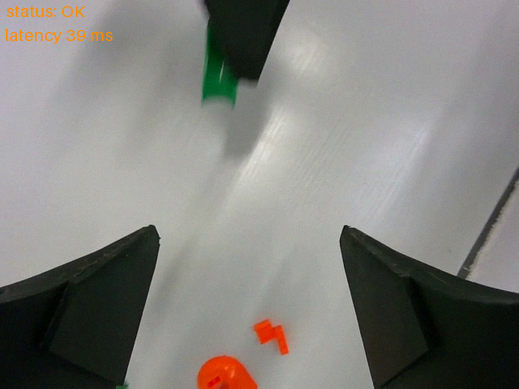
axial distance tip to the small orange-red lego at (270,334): 0.8 cm
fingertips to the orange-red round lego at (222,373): 20.3 cm
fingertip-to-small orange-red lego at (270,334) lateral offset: 1.4 cm right
